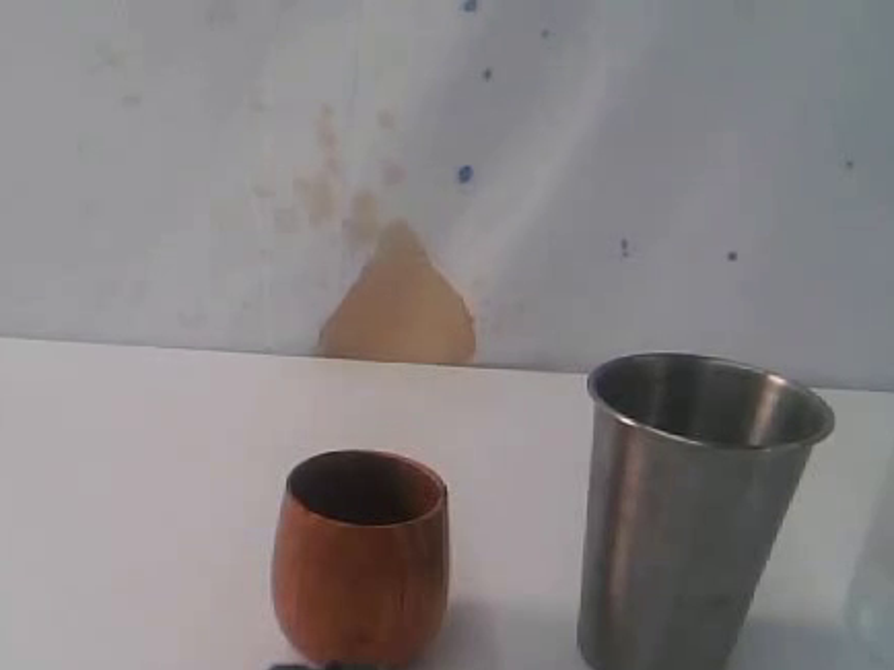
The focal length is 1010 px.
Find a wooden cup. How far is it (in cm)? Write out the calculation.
Position in the image: (361, 559)
Endpoints: (272, 559), (448, 559)
Size in the image = 448 - 272 = 176 px
Physical size: about 6.9 cm
Distance = focal length * physical size / size in the image = 1010 * 6.9 / 176 = 39.6 cm
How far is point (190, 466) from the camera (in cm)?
56.9
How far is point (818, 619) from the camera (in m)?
0.460
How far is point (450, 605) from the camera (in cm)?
45.8
